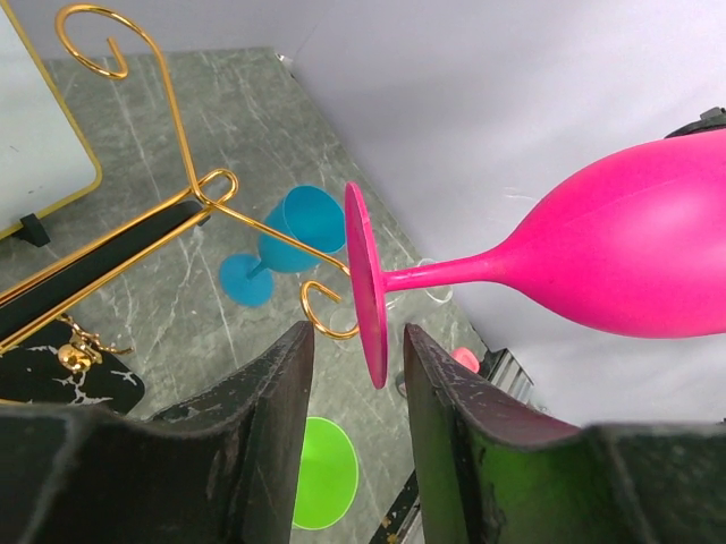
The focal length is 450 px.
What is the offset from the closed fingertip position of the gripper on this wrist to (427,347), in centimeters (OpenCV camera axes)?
(1.6, 0.0, -3.3)

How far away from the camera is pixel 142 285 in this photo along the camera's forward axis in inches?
19.34

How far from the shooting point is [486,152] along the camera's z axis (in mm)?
739

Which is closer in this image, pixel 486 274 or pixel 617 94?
pixel 486 274

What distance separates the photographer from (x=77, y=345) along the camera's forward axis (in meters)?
0.407

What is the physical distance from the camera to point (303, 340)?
12.4 cm

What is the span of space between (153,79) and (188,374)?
0.421m

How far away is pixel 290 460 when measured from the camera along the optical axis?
0.107 m

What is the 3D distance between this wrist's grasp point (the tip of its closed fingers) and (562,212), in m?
0.086

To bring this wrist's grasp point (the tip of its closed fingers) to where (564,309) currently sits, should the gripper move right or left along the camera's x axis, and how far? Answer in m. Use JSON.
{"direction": "right", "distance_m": 0.077}

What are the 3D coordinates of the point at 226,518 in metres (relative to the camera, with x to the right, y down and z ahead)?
(-0.020, 0.036, 0.065)

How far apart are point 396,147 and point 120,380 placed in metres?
0.603

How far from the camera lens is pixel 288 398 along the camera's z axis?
10.3cm

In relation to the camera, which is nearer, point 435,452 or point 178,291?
point 435,452

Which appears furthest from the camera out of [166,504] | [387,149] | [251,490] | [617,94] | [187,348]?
[387,149]

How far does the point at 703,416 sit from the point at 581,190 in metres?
0.787

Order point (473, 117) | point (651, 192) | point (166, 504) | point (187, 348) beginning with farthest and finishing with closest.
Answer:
point (473, 117) > point (187, 348) > point (651, 192) > point (166, 504)

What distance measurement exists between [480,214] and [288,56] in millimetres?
478

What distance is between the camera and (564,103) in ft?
2.122

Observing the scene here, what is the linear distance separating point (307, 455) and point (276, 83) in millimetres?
643

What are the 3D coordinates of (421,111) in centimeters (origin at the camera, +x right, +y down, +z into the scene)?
(10.4, -28.4, 77.0)

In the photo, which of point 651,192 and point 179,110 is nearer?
point 651,192

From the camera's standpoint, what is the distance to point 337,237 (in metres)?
0.498

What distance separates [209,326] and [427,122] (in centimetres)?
50.7

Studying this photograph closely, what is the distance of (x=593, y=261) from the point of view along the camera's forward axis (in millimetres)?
158

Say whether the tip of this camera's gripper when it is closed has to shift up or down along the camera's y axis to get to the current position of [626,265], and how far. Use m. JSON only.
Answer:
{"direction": "up", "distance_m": 0.022}

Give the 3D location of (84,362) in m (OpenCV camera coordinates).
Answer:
(-0.256, 0.081, 0.407)
